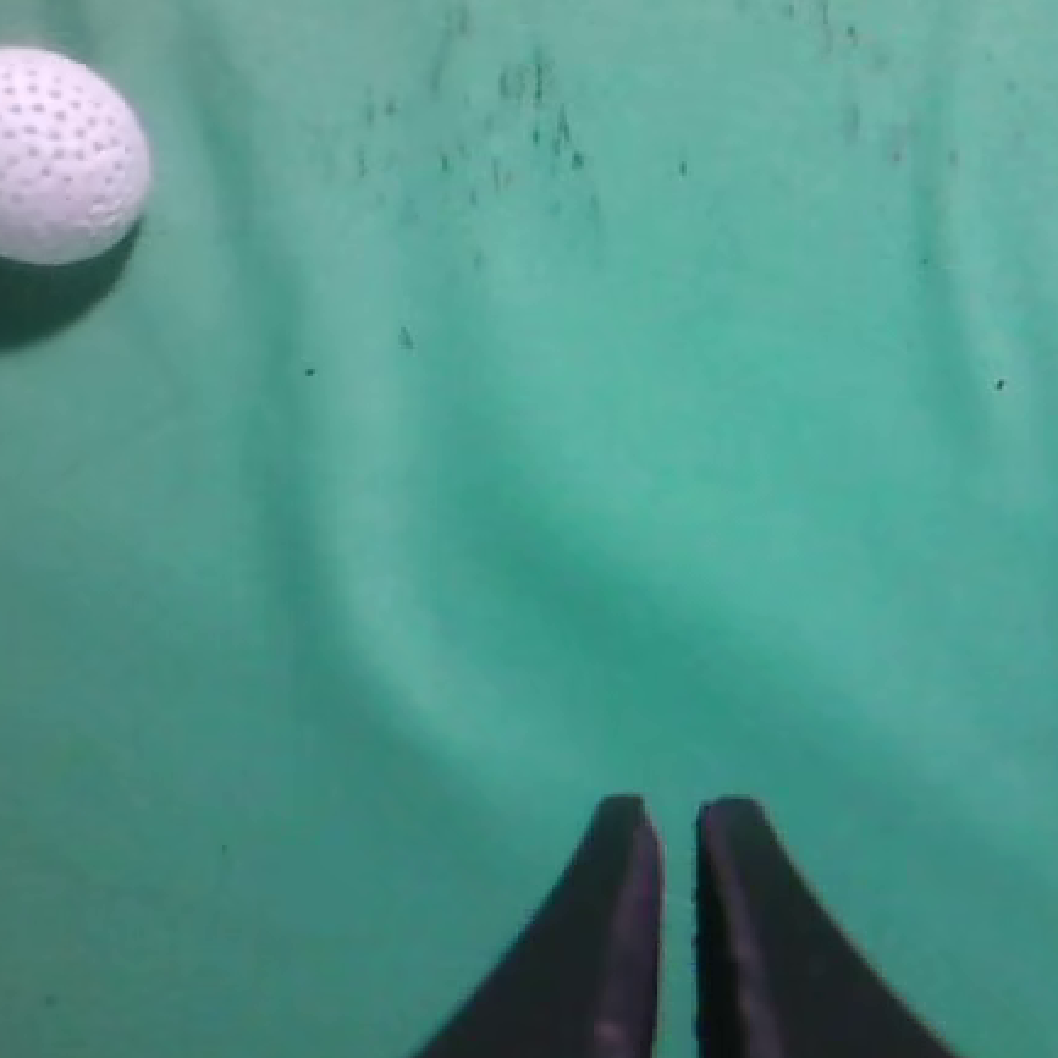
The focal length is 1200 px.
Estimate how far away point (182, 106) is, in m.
0.257
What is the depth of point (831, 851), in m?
0.225
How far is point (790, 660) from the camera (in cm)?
23.1
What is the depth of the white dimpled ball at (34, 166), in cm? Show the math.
Actual size ≈ 3.9 cm
Edge pixels: (34, 50), (34, 262)
Size in the image = 262 − 50 = 212 px
Distance = focal length × actual size ÷ size in the image = 1200 × 3.9 ÷ 212 = 22.1 cm
